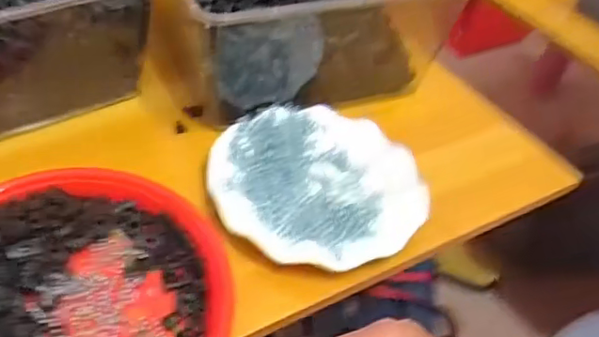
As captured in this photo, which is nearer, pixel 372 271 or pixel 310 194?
pixel 372 271

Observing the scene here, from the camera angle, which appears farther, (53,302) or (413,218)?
(413,218)

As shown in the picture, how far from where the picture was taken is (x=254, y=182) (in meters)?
0.52

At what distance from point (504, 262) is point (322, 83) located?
615 mm

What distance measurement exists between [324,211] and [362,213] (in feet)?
0.10

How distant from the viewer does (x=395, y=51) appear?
651mm

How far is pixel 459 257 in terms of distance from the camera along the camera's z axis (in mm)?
1091

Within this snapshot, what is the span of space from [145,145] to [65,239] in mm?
150

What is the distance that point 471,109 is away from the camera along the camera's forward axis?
0.68 metres

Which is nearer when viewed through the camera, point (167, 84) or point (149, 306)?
point (149, 306)

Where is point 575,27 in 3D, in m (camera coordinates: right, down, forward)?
(0.402, -0.208, 0.893)

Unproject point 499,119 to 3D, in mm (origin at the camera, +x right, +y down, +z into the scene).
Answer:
(215, -54, 658)

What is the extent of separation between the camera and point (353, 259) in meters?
0.47

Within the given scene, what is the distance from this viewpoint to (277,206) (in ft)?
1.69

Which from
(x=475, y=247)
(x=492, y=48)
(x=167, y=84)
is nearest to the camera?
(x=167, y=84)

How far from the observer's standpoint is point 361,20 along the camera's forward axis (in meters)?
0.66

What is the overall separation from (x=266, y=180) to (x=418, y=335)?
0.22m

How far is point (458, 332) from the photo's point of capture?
96.5 cm

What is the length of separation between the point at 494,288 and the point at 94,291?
79.1cm

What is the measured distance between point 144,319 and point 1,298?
0.331ft

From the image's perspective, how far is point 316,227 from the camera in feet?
1.65

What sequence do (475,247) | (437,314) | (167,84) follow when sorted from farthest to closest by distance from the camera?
(475,247) → (437,314) → (167,84)

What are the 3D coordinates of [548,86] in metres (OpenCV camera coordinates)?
(0.623, -0.208, 1.535)
